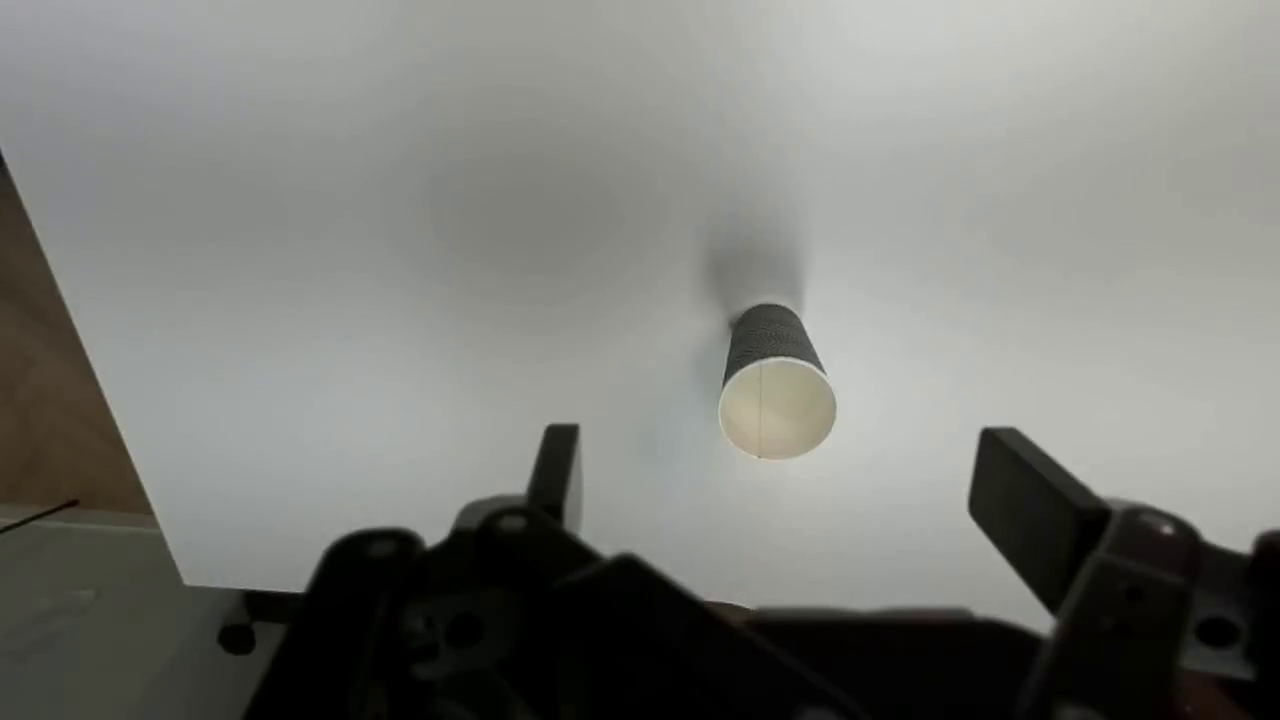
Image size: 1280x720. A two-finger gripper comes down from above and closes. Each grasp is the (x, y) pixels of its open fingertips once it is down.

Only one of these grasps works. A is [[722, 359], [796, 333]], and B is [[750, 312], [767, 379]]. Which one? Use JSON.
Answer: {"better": "B", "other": "slips"}

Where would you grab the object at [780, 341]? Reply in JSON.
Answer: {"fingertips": [[712, 367], [831, 353]]}

